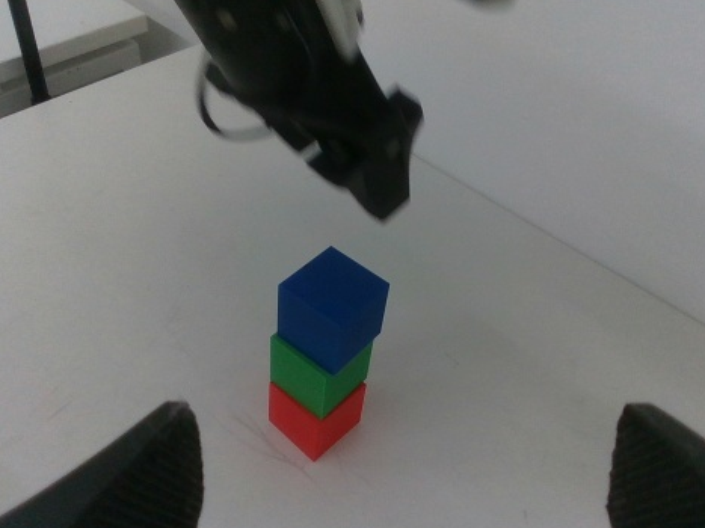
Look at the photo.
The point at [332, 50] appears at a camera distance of 28 cm.
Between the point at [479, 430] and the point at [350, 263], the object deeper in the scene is the point at [479, 430].
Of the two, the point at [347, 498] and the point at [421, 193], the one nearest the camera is the point at [347, 498].
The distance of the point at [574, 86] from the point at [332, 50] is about 41 cm.
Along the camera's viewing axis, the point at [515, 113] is 68 cm out.
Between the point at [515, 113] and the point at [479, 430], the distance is 32 cm.
